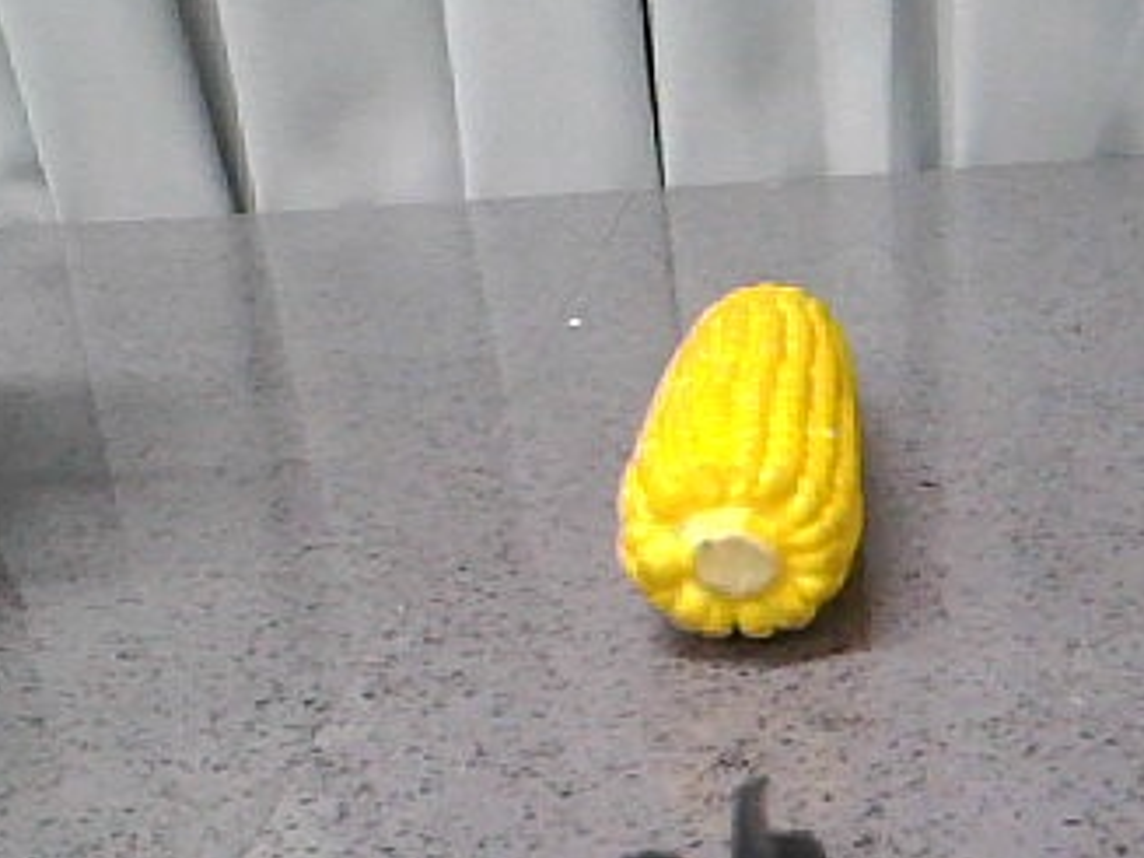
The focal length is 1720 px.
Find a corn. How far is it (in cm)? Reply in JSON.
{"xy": [743, 460], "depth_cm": 34.8}
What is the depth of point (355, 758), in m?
0.336
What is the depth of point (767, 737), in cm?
32.9
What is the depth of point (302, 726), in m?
0.350
